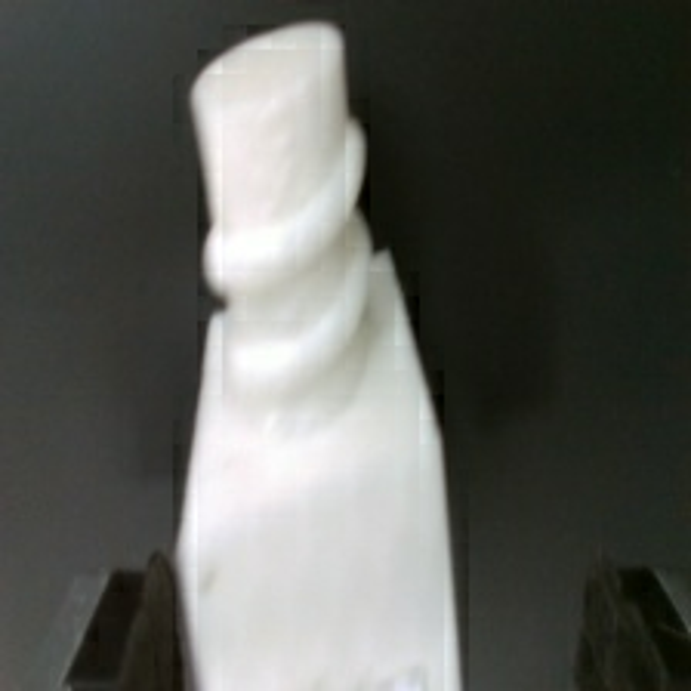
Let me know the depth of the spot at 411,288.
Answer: roughly 9.9 cm
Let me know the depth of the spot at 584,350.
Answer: roughly 10.5 cm
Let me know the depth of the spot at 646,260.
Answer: roughly 10.4 cm
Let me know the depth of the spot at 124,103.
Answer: roughly 9.0 cm
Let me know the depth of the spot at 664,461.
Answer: roughly 11.1 cm
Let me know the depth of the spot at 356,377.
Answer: roughly 7.6 cm
